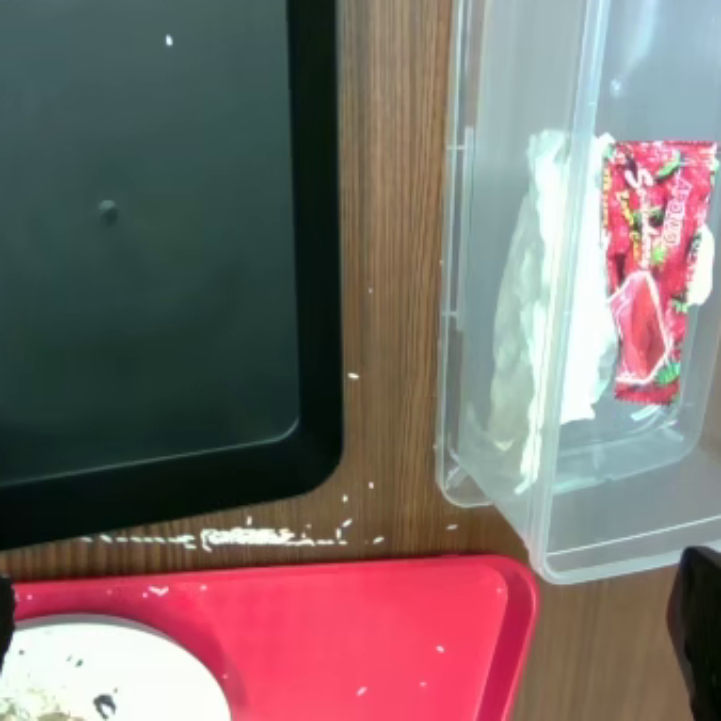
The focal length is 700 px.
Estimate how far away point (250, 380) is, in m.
0.34
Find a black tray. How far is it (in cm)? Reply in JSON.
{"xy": [75, 156], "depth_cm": 28.7}
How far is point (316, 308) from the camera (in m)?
0.34
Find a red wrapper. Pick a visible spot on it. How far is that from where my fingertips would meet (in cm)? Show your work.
Where the fingertips would meet: pixel (334, 584), depth ≈ 9.5 cm
Red wrapper: pixel (660, 173), depth ≈ 33.6 cm
Ahead = object depth - fingertip depth = 33.6 - 9.5 = 24.1 cm
Right of the fingertips ≈ 15.6 cm
Down from the fingertips ≈ -11.4 cm
Straight-line distance = √(ahead² + right² + down²) = √(24.1² + 15.6² + (-11.4)²) = 30.9 cm
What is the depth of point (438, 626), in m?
0.43
